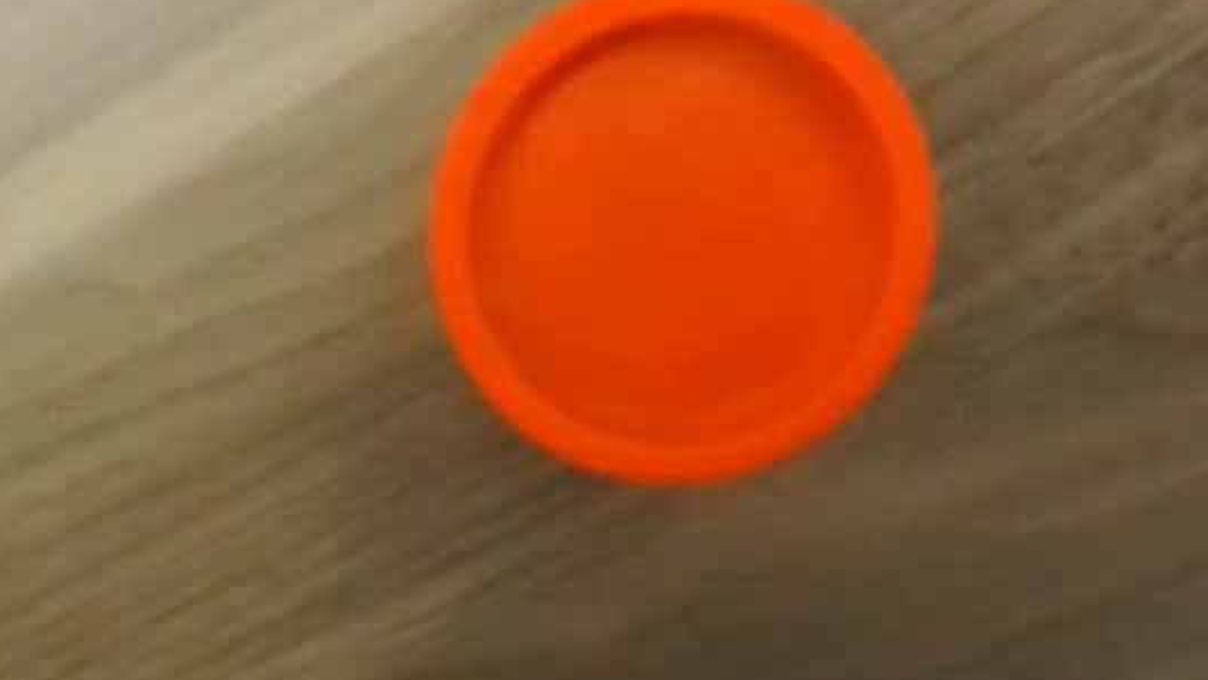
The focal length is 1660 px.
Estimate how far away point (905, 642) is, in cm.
23.5
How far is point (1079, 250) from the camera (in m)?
0.22
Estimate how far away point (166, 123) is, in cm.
22.1
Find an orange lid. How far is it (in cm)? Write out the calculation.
Location: (683, 232)
Opposite edges: (429, 228), (934, 228)
Size in pixels = 934 - 429 = 505 px
True size: about 5.0 cm
Distance from the camera = focal length * true size / size in pixels = 1660 * 5.0 / 505 = 16.4 cm
